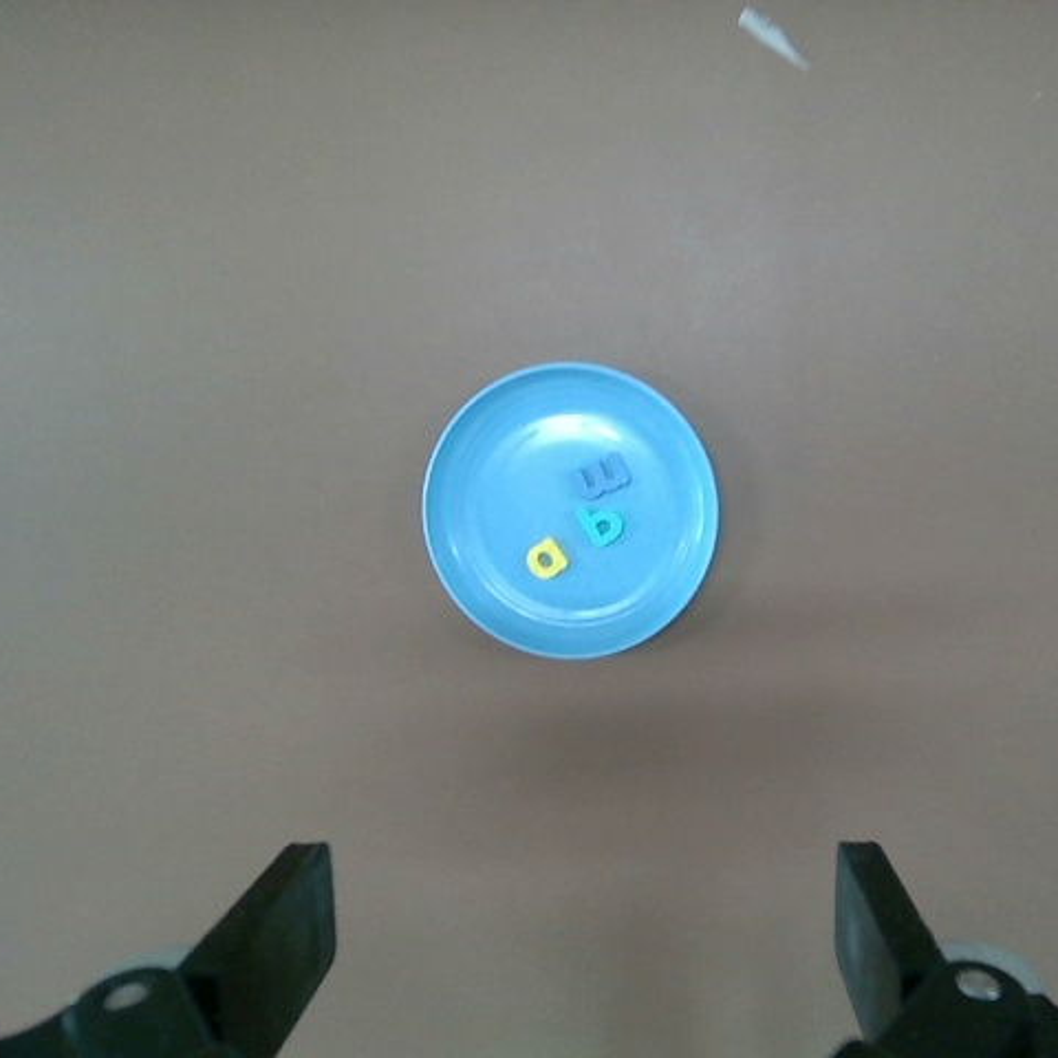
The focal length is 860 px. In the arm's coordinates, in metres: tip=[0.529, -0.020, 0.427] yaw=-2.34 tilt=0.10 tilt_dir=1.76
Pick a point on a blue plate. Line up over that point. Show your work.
Blue plate: at (569, 483)
Where the gripper would land: (662, 524)
Offset right in the picture ~ -0.062 m
Offset up in the picture ~ 0.029 m
Picture right, in the arm's axes = (cos(yaw), sin(yaw)) = (cos(-2.34), sin(-2.34)) = (-0.696, -0.718)
Picture up, in the arm's axes = (-sin(yaw), cos(yaw)) = (0.718, -0.696)
Move = offset right * picture right + offset up * picture up = -0.062 * (-0.696, -0.718) + 0.029 * (0.718, -0.696) = (0.064, 0.024) m
Goal = tip + move = (0.529, -0.020) + (0.064, 0.024) = (0.593, 0.004) m
Length of the move = sqrt(0.064**2 + 0.024**2) = 0.068 m
Lined up before moving (within 0.02 m)? 0.068 >= 0.02, so no
